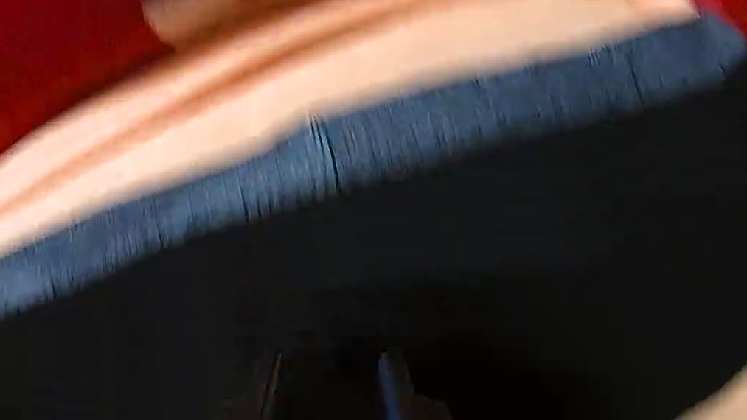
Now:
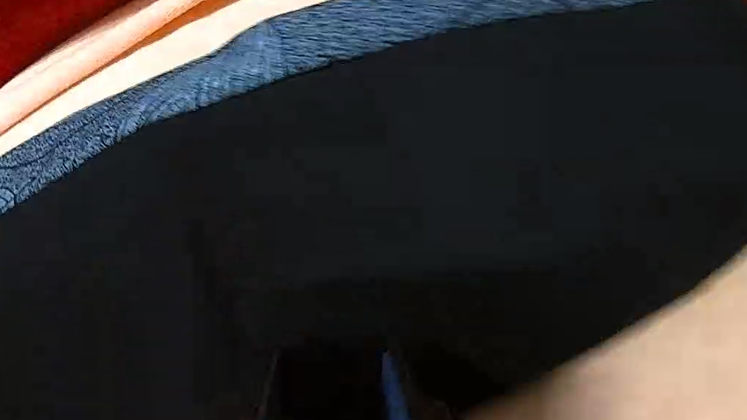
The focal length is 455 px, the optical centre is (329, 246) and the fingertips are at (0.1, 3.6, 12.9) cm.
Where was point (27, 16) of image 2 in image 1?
[44, 80]
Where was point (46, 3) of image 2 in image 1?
[65, 68]
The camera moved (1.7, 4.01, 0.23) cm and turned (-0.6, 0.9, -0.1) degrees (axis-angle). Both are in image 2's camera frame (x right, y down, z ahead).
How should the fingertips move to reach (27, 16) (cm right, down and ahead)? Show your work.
Same point in image 1: (44, 80)
Lens distortion: too large to triangulate
Estimated depth ≈ 19.2 cm
Right of the camera ≈ -17.2 cm
Down from the camera ≈ -13.2 cm
Offset = (right, down, depth) - fingertips = (-17.2, -13.2, 19.2) - (0.1, 3.6, 12.9) = (-17.3, -16.8, 6.3) cm
Between the fingers? no
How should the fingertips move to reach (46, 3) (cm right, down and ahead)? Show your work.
Same point in image 1: (65, 68)
Lens distortion: too large to triangulate
Estimated depth ≈ 19.0 cm
Right of the camera ≈ -15.8 cm
Down from the camera ≈ -13.6 cm
Offset = (right, down, depth) - fingertips = (-15.8, -13.6, 19.0) - (0.1, 3.6, 12.9) = (-15.9, -17.2, 6.1) cm
Between the fingers? no
